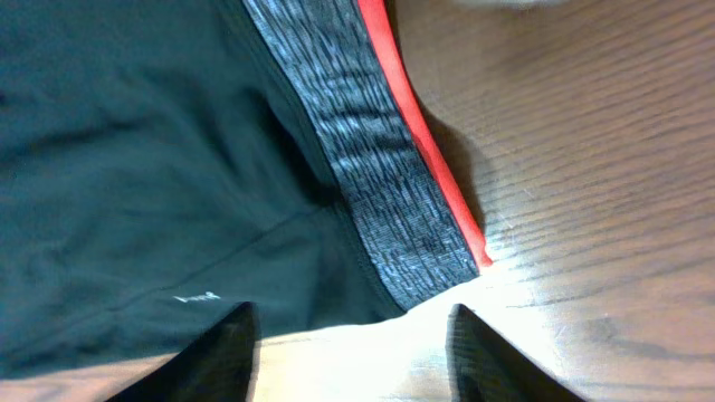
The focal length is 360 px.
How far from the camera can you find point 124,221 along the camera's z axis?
0.688 feet

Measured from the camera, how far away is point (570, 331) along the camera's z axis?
190 mm

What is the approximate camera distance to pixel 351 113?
0.159 meters

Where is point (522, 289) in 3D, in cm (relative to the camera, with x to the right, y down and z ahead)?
(8.6, 4.6, 18.4)

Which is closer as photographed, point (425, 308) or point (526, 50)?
point (526, 50)

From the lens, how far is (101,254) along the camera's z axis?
0.225 metres

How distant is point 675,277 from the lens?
167 millimetres

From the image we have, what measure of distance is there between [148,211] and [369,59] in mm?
149

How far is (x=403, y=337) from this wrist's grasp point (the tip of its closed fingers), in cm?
13.0

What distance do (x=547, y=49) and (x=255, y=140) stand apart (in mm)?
129

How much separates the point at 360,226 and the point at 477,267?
2.34 inches

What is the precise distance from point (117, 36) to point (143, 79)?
20mm

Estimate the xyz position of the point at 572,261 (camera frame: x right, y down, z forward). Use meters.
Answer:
(0.105, 0.030, 0.173)

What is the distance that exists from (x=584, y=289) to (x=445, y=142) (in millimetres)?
104

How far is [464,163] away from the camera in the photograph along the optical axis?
0.161m

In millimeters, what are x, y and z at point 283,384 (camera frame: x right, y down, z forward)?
(-50, 130, 252)

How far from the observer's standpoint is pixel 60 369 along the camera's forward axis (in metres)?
0.295

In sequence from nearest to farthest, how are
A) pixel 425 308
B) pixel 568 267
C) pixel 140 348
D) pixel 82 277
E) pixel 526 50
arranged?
pixel 526 50 → pixel 568 267 → pixel 425 308 → pixel 82 277 → pixel 140 348

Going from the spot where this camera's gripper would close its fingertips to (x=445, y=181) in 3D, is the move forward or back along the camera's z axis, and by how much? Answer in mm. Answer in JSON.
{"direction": "forward", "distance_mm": 66}

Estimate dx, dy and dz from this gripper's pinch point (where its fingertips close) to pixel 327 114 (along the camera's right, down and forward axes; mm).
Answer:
(-11, -72, 66)

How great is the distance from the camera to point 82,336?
27.0 centimetres

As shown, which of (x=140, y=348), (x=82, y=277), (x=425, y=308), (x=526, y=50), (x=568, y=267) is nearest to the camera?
(x=526, y=50)

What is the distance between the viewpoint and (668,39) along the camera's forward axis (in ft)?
0.421

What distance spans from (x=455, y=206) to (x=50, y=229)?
0.239m

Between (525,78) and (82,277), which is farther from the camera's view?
(82,277)

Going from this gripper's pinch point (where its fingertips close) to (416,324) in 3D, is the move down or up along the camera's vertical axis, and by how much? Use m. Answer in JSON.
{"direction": "down", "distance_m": 0.037}
